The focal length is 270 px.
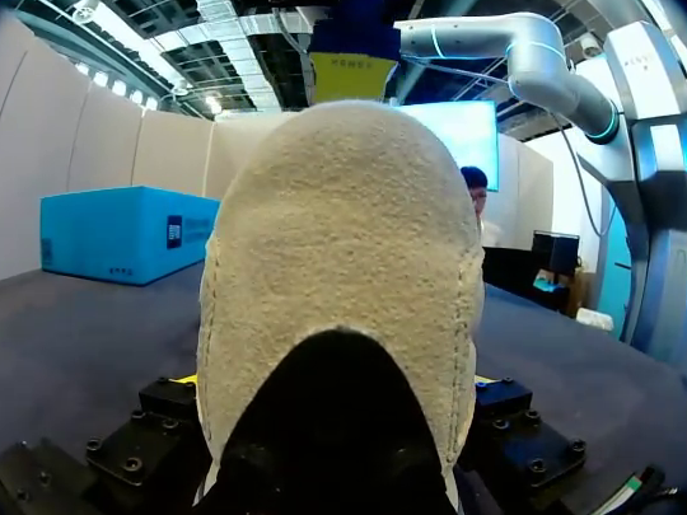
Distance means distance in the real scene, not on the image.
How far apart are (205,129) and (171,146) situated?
416 mm

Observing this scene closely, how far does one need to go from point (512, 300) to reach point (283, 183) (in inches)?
18.39

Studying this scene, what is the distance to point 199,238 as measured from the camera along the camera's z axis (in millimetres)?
513

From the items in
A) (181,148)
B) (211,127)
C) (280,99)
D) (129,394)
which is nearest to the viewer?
(129,394)

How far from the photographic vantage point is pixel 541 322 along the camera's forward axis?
291 millimetres

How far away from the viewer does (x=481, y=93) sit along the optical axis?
3810 mm

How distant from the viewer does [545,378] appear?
0.16 metres

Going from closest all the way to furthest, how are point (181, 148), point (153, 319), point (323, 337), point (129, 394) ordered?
point (323, 337) → point (129, 394) → point (153, 319) → point (181, 148)

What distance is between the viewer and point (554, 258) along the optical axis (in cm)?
188.9

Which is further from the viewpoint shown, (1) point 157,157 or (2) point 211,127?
(2) point 211,127

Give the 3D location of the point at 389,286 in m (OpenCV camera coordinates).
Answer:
(0.011, 0.007, 0.066)

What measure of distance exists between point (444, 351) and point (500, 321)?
0.990ft

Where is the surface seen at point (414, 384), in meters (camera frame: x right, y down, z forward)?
(0.018, 0.032, 0.061)

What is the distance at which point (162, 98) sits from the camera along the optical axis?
4291 millimetres

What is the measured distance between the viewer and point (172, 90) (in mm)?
4228

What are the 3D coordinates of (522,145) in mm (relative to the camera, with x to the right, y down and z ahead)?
(1777, -1120, 2072)

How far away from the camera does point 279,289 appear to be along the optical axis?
0.07 metres

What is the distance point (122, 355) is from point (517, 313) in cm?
46.2

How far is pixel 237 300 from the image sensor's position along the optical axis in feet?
0.21

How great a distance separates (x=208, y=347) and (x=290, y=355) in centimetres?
2.5

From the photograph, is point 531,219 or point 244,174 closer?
point 244,174
